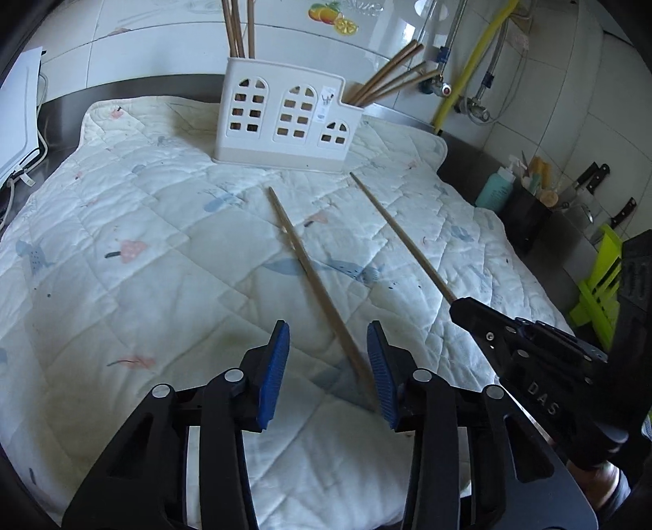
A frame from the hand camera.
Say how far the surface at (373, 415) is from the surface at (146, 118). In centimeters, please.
About 51.6 cm apart.
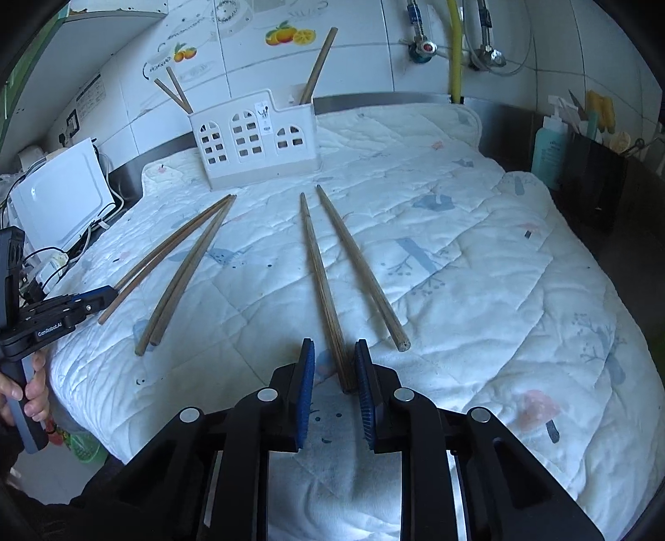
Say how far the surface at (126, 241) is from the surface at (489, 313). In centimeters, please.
About 45.5 cm apart.
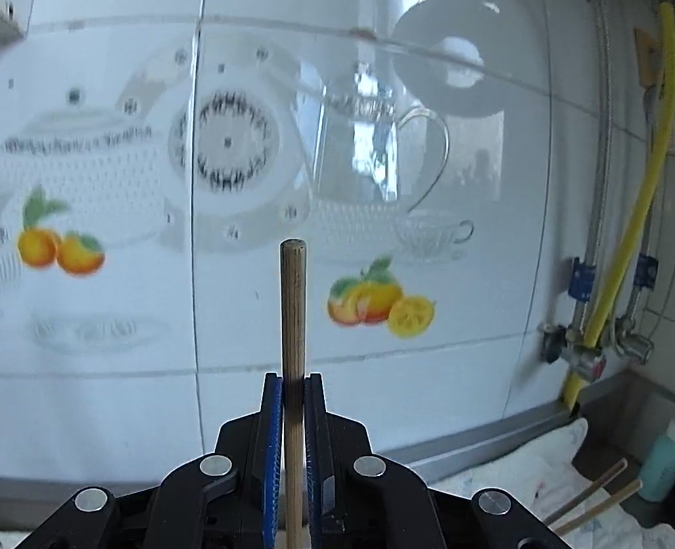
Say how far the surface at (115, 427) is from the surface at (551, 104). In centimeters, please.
About 49.6 cm apart.
